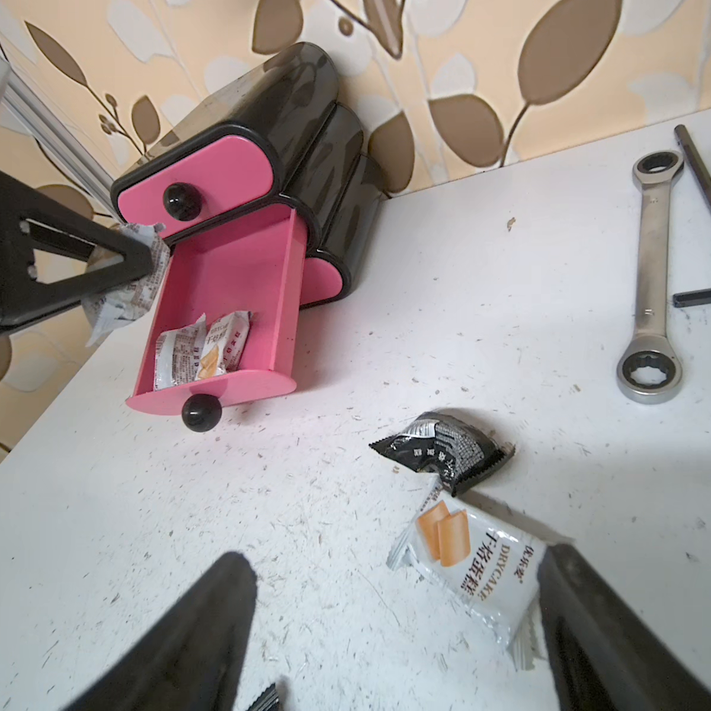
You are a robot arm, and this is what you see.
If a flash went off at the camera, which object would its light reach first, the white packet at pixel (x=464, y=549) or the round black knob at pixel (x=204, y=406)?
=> the white packet
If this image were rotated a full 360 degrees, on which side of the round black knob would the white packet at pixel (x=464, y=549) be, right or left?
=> right
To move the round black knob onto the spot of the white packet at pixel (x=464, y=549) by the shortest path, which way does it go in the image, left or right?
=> right
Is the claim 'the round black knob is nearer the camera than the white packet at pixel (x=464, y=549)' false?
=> yes
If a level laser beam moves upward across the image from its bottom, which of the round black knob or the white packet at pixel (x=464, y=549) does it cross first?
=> the white packet
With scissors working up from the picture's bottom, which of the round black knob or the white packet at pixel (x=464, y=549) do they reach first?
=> the white packet
